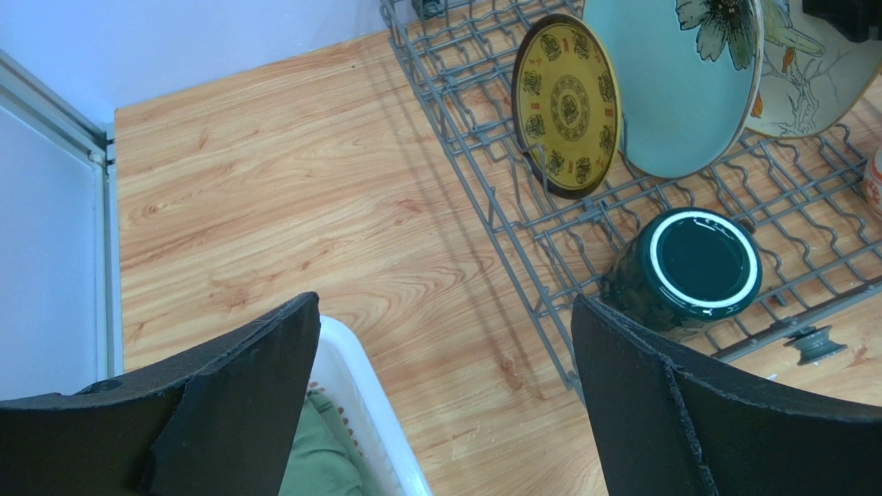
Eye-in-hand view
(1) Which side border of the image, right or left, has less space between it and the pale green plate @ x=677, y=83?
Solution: right
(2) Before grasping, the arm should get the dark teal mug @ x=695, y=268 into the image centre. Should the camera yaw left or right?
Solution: right
